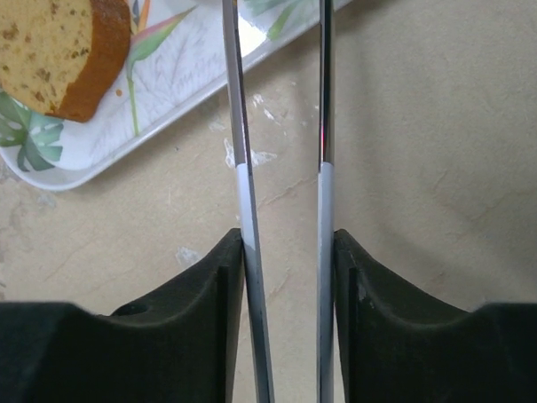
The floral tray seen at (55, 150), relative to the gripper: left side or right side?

Left.

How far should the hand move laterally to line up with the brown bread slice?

It's 13.4 cm left.

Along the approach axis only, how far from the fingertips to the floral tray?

About 8.9 cm along the axis.

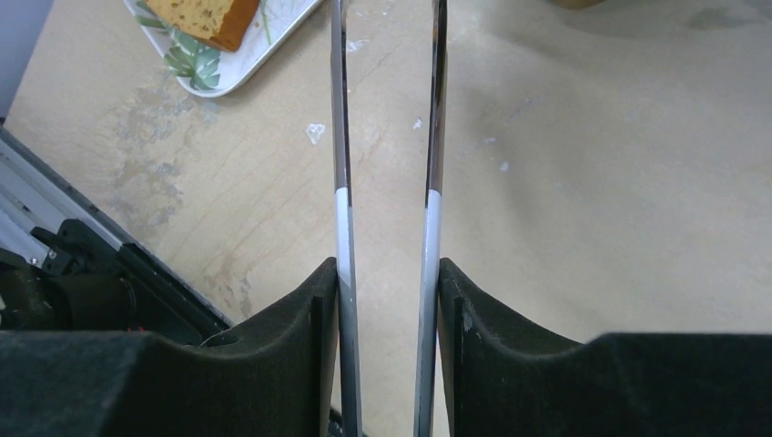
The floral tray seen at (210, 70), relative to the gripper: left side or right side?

Left.

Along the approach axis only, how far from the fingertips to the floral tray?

About 23.8 cm along the axis.

